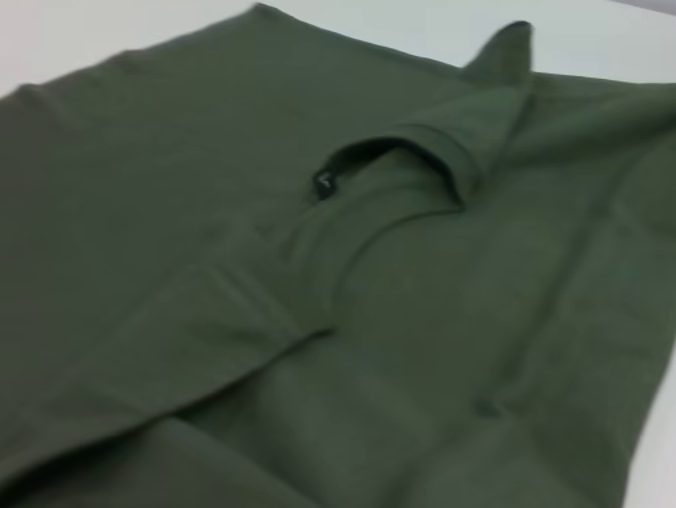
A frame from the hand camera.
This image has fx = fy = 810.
What's nearer the camera in this picture, the surface at (392, 64) or the surface at (167, 305)? Reply in plain English.
=> Of the surface at (392, 64) and the surface at (167, 305), the shallower in depth is the surface at (167, 305).
how far away is the surface at (448, 182) from the camera in this shot
Give it in millimetres. Reply in plain English.
=> The image puts the surface at (448, 182) at a depth of 471 mm.
quick check: the surface at (330, 383) or the surface at (573, 237) closer to cam? Reply in plain English.
=> Measured from the camera, the closer of the surface at (330, 383) and the surface at (573, 237) is the surface at (330, 383).
